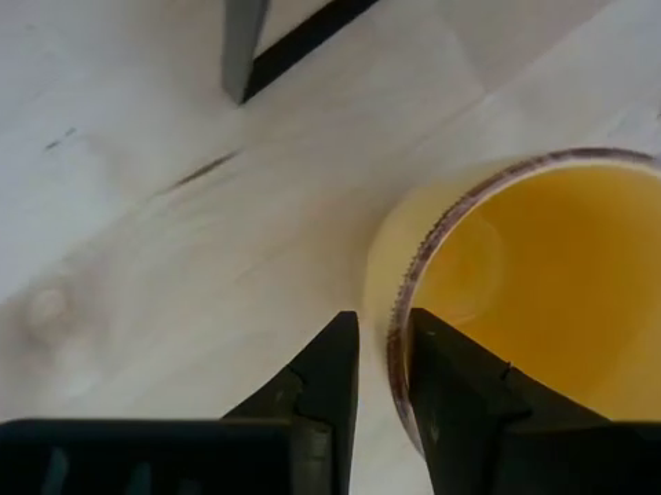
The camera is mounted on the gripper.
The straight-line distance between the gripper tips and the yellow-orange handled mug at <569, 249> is 9.2 cm.
